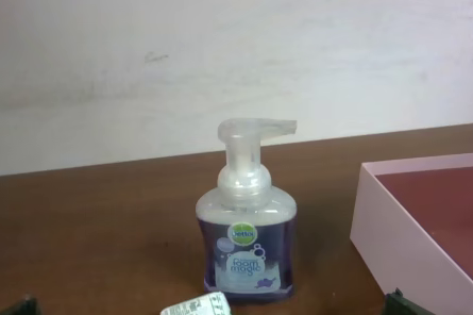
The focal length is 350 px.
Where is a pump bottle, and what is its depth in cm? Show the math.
Location: (247, 211)
Opposite edges: (196, 210), (296, 210)
Apparent size = 296 - 196 = 100 px
Real size ≈ 8.0 cm
Distance from the camera = focal length × real size / apparent size = 350 × 8.0 / 100 = 28.0 cm
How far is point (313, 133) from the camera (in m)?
0.631
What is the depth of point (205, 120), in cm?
60.5
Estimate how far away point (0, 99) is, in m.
0.560
